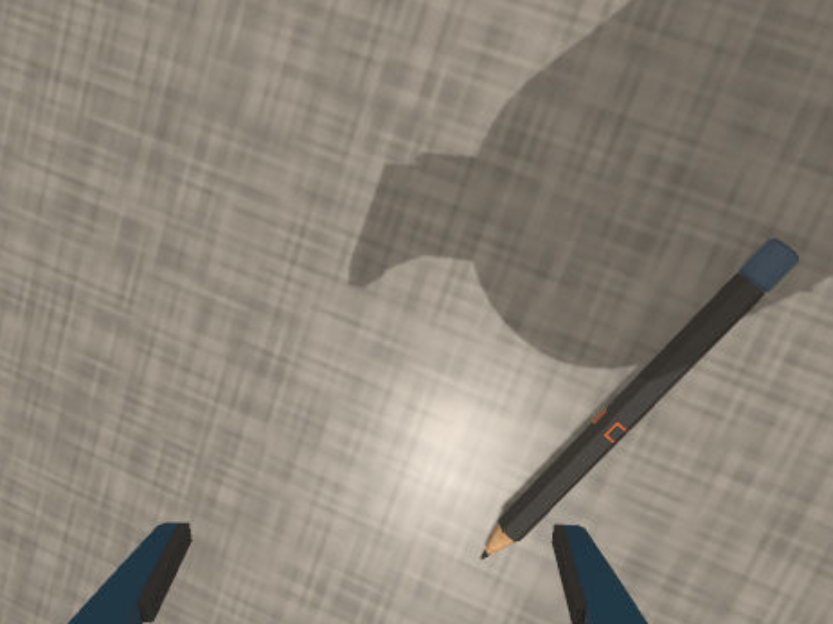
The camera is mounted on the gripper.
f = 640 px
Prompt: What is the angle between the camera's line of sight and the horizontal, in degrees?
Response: 74

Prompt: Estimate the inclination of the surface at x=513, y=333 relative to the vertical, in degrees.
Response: 90

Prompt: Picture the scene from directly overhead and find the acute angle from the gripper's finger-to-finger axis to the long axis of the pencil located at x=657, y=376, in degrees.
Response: 51

